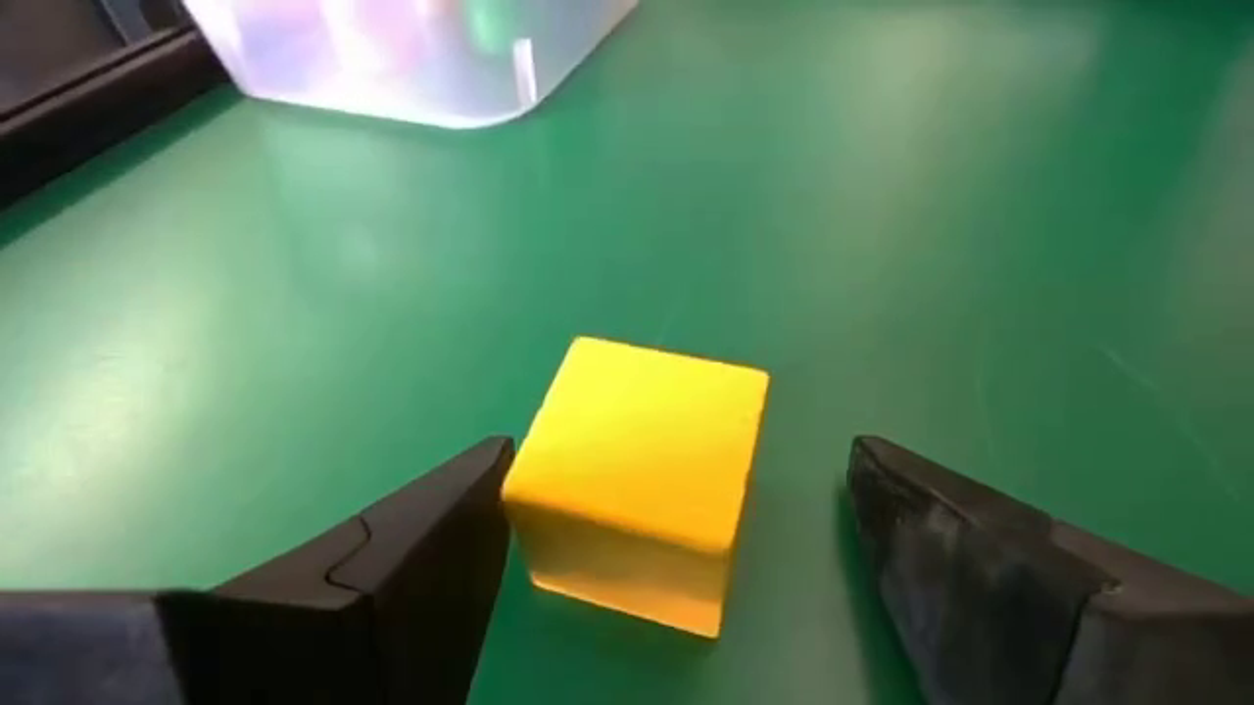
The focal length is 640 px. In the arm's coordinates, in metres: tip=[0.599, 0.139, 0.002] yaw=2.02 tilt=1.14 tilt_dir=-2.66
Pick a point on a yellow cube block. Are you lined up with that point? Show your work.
Yellow cube block: at (637, 480)
Going straight down, the gripper lands at: (690, 468)
Error right in the picture ≈ -0.007 m
Error up in the picture ≈ -0.020 m
Picture right, in the arm's axes = (cos(yaw), sin(yaw)) = (cos(2.02), sin(2.02)) = (-0.434, 0.901)
Picture up, in the arm's axes = (-sin(yaw), cos(yaw)) = (-0.901, -0.434)
Move = error right × picture right + error up × picture up = -0.007 × (-0.434, 0.901) + (-0.020) × (-0.901, -0.434) = (0.021, 0.002) m
New position = tip + move = (0.599, 0.139) + (0.021, 0.002) = (0.620, 0.141) m
Length of the move = √(0.021² + 0.002²) = 0.021 m
Lined up (within 0.02 m)? 0.021 ≥ 0.02, so no
